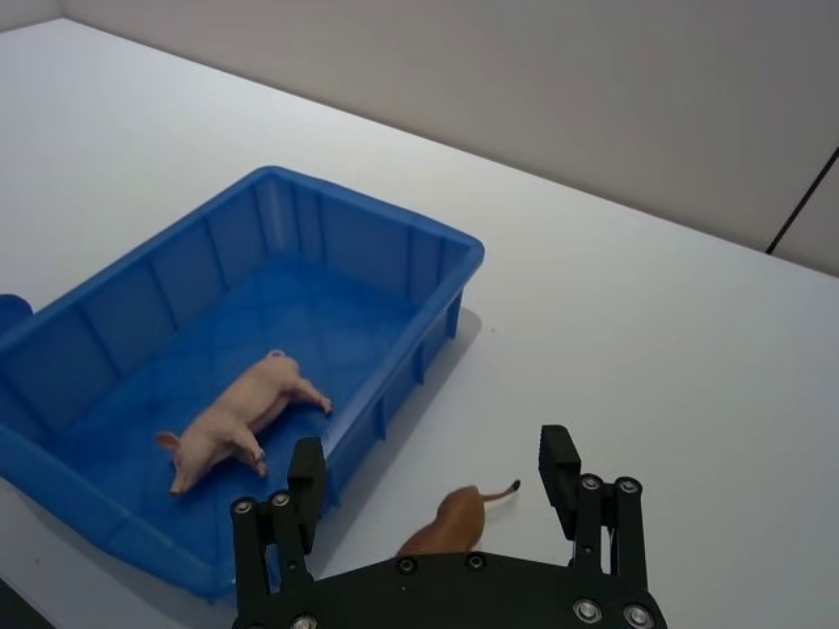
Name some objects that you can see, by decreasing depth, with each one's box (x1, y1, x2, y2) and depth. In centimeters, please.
blue plastic object: [0, 166, 484, 598]; 38.5 cm
pink toy pig: [156, 350, 332, 495]; 26.8 cm
brown toy animal: [397, 480, 520, 557]; 22.2 cm

